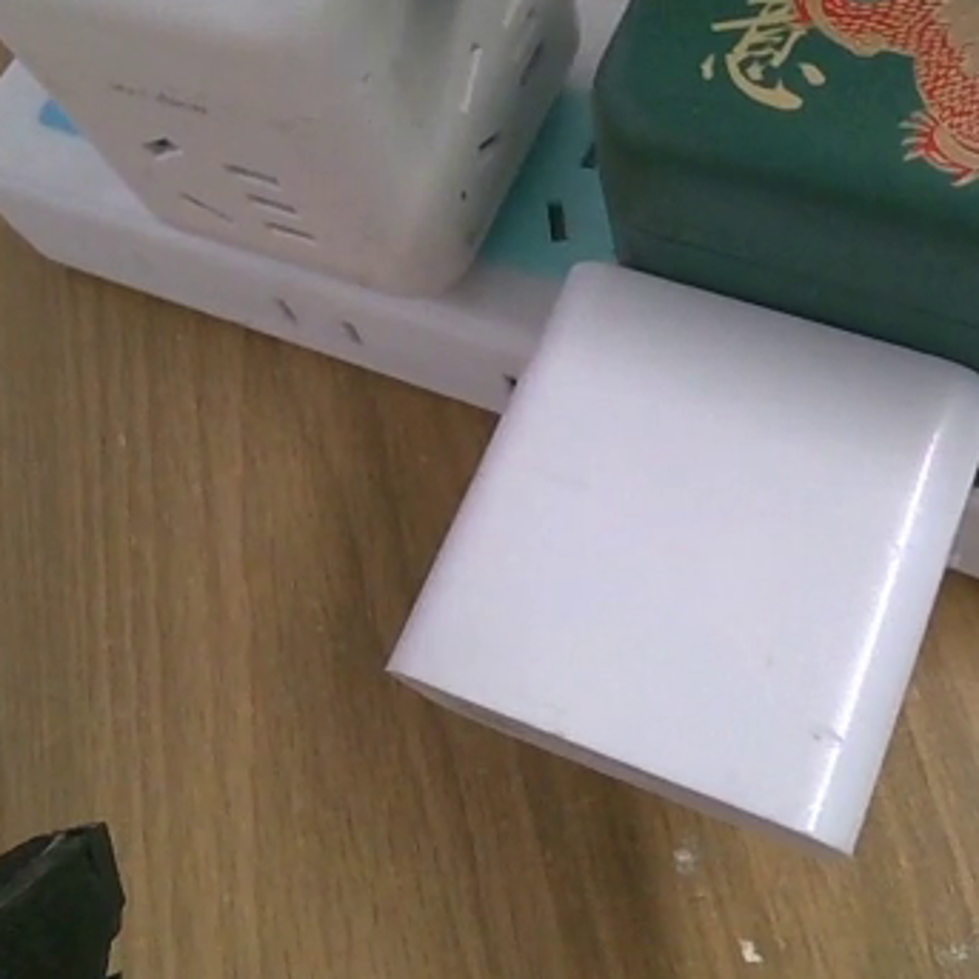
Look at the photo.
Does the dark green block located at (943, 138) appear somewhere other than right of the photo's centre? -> no
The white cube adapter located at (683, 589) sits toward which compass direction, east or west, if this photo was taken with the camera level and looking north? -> east
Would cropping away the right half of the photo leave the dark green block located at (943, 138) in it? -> no
